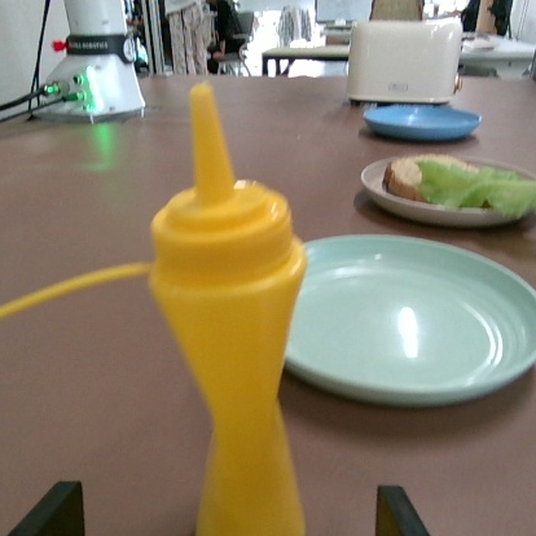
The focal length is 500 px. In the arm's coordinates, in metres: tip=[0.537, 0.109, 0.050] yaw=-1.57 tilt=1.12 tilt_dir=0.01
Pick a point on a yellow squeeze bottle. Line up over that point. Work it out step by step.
Yellow squeeze bottle: at (231, 262)
Going straight down, the gripper lands at: (234, 495)
Offset right in the image ≈ 0.004 m
Offset up in the image ≈ 0.005 m
Image right, in the arm's axes = (cos(yaw), sin(yaw)) = (cos(-1.57), sin(-1.57)) = (0.001, -1.000)
Image up, in the arm's axes = (-sin(yaw), cos(yaw)) = (1.000, 0.001)
Move = offset right × image right + offset up × image up = 0.004 × (0.001, -1.000) + 0.005 × (1.000, 0.001) = (0.005, -0.004) m
New position = tip + move = (0.537, 0.109) + (0.005, -0.004) = (0.542, 0.105) m
Length of the move = √(0.005² + (-0.004)²) = 0.006 m
Lined up before the move (within 0.02 m)? 0.006 < 0.02, so yes
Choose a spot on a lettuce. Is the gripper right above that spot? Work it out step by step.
Lettuce: at (452, 187)
Going straight down, the gripper lands at: (234, 495)
Offset right in the image ≈ 0.204 m
Offset up in the image ≈ 0.387 m
Image right, in the arm's axes = (cos(yaw), sin(yaw)) = (cos(-1.57), sin(-1.57)) = (0.001, -1.000)
Image up, in the arm's axes = (-sin(yaw), cos(yaw)) = (1.000, 0.001)
Move = offset right × image right + offset up × image up = 0.204 × (0.001, -1.000) + 0.387 × (1.000, 0.001) = (0.387, -0.204) m
New position = tip + move = (0.537, 0.109) + (0.387, -0.204) = (0.924, -0.095) m
Length of the move = √(0.387² + (-0.204)²) = 0.437 m
Lined up (within 0.02 m)? 0.437 ≥ 0.02, so no
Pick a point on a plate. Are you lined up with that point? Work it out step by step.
Plate: at (407, 320)
Going straight down, the gripper lands at: (234, 495)
Offset right in the image ≈ 0.109 m
Offset up in the image ≈ 0.184 m
Image right, in the arm's axes = (cos(yaw), sin(yaw)) = (cos(-1.57), sin(-1.57)) = (0.001, -1.000)
Image up, in the arm's axes = (-sin(yaw), cos(yaw)) = (1.000, 0.001)
Move = offset right × image right + offset up × image up = 0.109 × (0.001, -1.000) + 0.184 × (1.000, 0.001) = (0.184, -0.109) m
New position = tip + move = (0.537, 0.109) + (0.184, -0.109) = (0.721, 0.000) m
Length of the move = √(0.184² + (-0.109)²) = 0.214 m
Lined up (within 0.02 m)? 0.214 ≥ 0.02, so no
